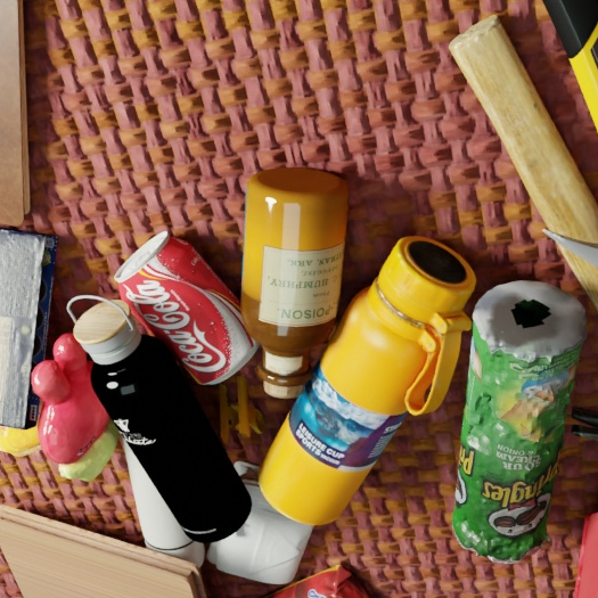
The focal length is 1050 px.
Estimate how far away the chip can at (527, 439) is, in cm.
72.9
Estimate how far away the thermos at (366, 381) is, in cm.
75.7
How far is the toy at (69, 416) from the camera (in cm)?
82.5
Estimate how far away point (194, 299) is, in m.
0.73
